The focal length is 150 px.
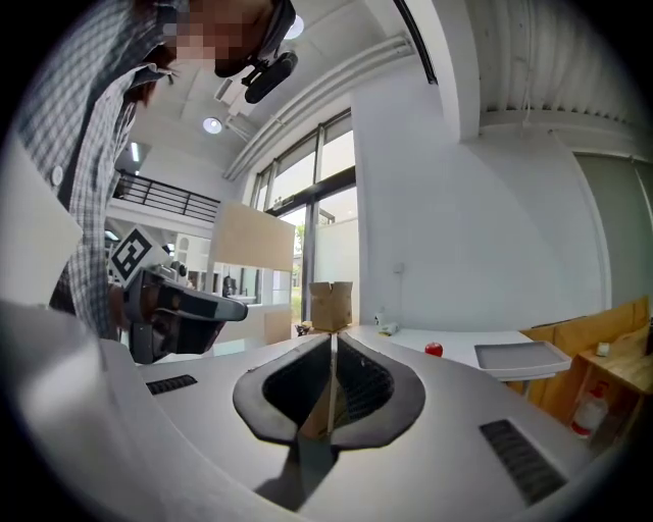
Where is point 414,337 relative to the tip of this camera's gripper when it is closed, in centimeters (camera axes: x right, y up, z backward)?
(53.0, -44.1, -73.5)

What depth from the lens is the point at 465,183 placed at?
3.150 ft

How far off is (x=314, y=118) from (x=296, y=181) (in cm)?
166.5

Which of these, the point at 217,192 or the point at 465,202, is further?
the point at 217,192

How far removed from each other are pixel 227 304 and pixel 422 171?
5.472 ft

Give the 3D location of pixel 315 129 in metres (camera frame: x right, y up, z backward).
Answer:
(-0.383, 3.105, -3.018)

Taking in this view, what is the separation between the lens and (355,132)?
1.763 metres

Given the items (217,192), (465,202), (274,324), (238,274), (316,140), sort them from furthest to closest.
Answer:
(217,192) > (238,274) > (316,140) > (274,324) > (465,202)

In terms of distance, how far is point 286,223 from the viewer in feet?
6.472

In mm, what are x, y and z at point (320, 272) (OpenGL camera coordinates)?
(-156, -186, -2190)

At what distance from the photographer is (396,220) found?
1.321 m

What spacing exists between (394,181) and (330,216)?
3.847ft

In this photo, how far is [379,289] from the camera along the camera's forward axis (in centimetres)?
134.3

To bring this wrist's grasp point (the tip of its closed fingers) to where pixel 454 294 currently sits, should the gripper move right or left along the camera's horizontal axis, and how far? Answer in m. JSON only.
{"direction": "right", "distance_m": 0.919}

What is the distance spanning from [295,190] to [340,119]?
6.116 feet

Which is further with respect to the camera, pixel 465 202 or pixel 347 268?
pixel 347 268

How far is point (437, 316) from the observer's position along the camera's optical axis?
3.292ft

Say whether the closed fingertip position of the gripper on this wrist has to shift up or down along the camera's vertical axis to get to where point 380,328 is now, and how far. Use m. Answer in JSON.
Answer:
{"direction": "down", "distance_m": 0.438}

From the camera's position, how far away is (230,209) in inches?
53.63

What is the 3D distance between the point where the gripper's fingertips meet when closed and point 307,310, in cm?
220.8

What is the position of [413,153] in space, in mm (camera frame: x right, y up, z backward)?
(823, 1071, -1256)

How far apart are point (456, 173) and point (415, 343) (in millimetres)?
1385

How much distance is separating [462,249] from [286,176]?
3.643 m

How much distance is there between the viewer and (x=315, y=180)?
2.494 metres

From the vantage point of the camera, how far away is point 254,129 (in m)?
3.630

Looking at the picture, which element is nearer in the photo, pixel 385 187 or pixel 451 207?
pixel 451 207

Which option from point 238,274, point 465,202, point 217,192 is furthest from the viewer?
point 217,192
